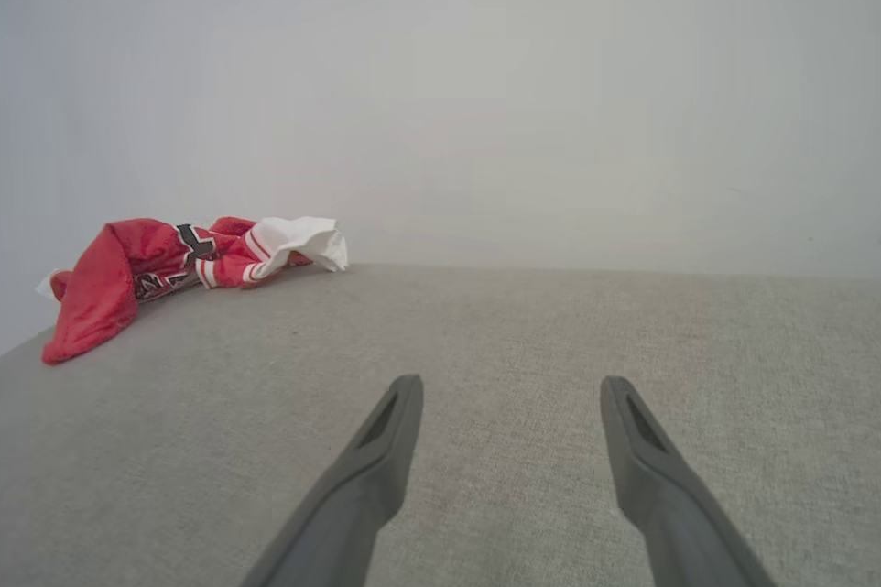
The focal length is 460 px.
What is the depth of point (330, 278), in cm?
41.5
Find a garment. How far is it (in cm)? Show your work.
Location: (146, 258)
Edges: (59, 301), (313, 217)
Size in pixels = √((313 − 59)² + (301 − 217)²) = 268 px
Actual size ≈ 23.7 cm
Distance from the camera = focal length × actual size / size in pixels = 460 × 23.7 / 268 = 40.7 cm
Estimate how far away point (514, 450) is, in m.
0.200
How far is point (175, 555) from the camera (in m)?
0.184
